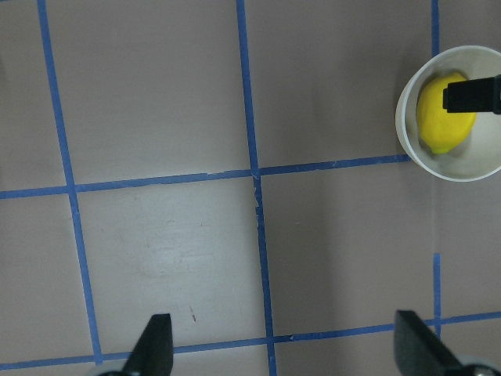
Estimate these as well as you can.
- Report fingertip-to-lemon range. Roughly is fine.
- 36 cm in a straight line.
